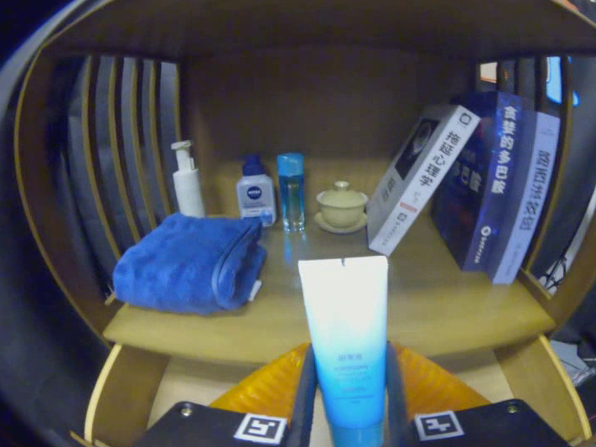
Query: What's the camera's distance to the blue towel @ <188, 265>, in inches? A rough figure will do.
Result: 11 inches
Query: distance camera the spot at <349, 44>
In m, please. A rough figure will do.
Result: 0.37 metres
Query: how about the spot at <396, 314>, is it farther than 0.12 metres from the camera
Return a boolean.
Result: True
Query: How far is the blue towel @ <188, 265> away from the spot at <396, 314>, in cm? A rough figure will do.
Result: 23 centimetres
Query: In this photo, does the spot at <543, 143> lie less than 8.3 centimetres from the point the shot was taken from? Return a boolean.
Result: False
